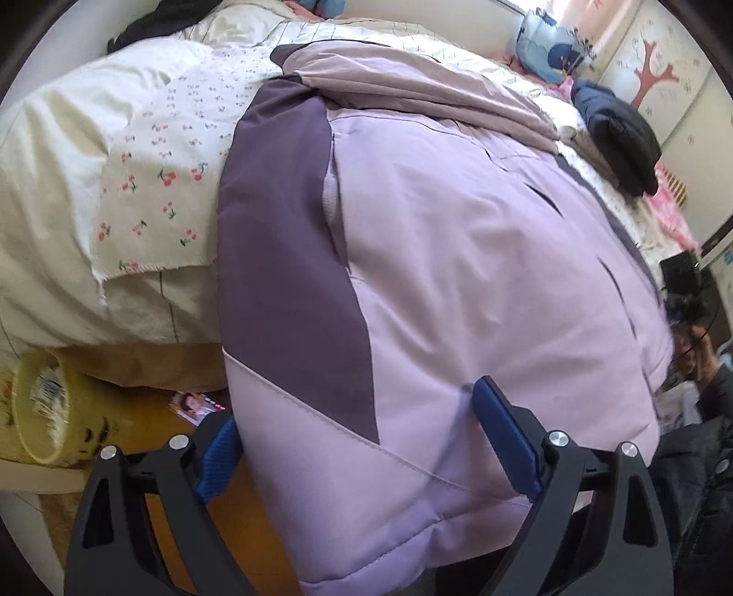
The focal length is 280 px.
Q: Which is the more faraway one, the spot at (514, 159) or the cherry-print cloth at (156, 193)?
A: spot at (514, 159)
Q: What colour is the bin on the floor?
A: The bin is yellow.
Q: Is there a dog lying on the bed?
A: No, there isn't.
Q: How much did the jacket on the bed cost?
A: Can't tell from the photo.
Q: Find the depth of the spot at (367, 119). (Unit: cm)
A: 24.0
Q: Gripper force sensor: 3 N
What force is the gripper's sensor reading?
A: The gripper's force sensor reads 3 N.
